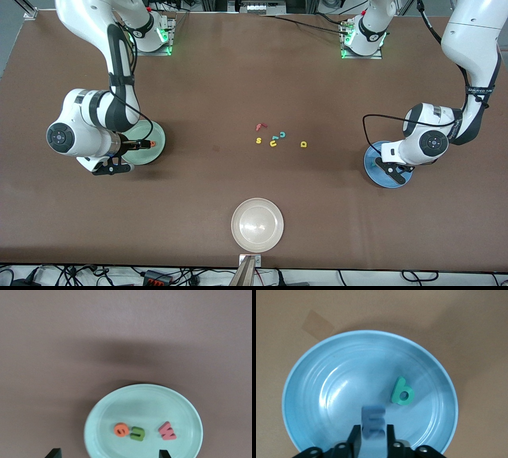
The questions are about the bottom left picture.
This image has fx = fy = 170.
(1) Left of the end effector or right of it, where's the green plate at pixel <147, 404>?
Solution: right
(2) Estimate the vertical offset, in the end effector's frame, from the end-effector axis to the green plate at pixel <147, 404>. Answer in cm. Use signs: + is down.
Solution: -2.6
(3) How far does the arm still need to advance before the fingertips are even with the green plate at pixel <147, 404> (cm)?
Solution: 11.7
